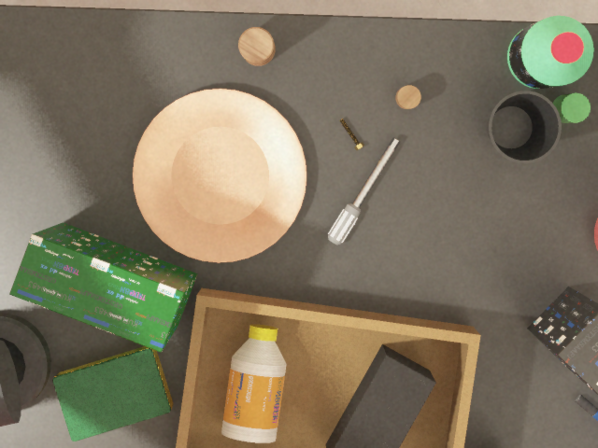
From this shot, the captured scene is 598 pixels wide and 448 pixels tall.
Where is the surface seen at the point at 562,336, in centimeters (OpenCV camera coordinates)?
(26.1, 11.2, 157.1)

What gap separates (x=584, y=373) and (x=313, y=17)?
1.601 ft

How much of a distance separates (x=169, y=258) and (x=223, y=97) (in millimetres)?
186

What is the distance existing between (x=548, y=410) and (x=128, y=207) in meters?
0.510

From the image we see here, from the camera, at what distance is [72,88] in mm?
1721

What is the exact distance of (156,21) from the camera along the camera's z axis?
5.630 feet

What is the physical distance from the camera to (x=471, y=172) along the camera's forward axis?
172.5 cm

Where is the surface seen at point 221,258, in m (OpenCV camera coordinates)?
(-0.083, 0.037, 1.713)

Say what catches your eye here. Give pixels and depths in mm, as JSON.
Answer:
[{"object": "cup", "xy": [524, 127], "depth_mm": 1718}]

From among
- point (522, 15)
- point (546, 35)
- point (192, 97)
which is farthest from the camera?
point (522, 15)

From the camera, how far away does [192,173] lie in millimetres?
1722

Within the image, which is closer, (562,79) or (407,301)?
(562,79)

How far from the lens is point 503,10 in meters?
2.420

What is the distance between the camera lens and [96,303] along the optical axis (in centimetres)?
153.2

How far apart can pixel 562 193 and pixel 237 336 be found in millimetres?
387

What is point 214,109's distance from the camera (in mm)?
1710

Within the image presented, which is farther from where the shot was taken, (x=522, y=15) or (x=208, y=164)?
(x=522, y=15)

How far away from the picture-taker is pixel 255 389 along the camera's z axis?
167.7cm
